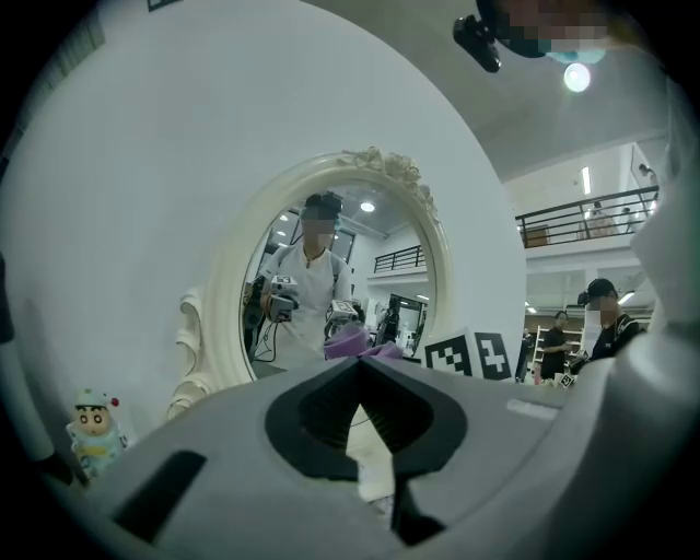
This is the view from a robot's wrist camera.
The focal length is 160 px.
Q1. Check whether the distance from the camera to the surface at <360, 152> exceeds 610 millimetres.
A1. No.

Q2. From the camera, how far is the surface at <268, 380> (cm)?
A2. 7.3 centimetres.

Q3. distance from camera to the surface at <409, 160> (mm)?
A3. About 351 millimetres from the camera.

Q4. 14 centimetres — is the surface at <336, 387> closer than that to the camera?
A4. Yes.

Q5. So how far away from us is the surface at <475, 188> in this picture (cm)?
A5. Approximately 61.2 centimetres.

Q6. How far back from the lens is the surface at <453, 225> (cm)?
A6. It's about 46.3 centimetres away.

